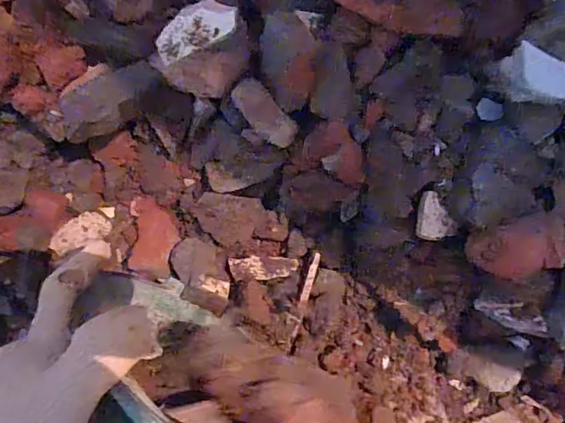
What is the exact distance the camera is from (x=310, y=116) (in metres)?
0.456

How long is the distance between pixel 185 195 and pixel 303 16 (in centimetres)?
22.6

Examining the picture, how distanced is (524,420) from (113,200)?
0.512 m

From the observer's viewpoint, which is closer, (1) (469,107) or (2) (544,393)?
(1) (469,107)

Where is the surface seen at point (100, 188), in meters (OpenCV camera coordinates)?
(-0.213, -0.027, 0.554)

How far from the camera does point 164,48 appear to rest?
16.79 inches

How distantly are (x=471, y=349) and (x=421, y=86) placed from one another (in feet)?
0.908

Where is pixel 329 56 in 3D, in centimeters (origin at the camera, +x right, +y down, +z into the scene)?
(4.3, -14.1, 43.5)

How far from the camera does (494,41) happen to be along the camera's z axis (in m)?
0.424

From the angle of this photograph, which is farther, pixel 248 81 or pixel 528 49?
pixel 248 81

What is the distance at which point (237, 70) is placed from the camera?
45.7 cm

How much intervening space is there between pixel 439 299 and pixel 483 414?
14.1 cm

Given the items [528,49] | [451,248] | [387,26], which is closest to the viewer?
[528,49]

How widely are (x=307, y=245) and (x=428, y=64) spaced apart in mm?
211

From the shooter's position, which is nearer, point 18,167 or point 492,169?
point 492,169

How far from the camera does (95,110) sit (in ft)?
1.461

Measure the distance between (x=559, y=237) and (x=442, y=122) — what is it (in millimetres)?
145

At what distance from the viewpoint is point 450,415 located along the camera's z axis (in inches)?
19.92

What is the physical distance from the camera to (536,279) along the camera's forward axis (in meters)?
0.440

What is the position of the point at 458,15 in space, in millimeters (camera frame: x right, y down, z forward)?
(154, -172, 423)

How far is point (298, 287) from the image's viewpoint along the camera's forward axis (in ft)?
1.636

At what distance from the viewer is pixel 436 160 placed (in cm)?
44.9

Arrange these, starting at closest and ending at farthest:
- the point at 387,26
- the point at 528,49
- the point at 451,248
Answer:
1. the point at 528,49
2. the point at 387,26
3. the point at 451,248
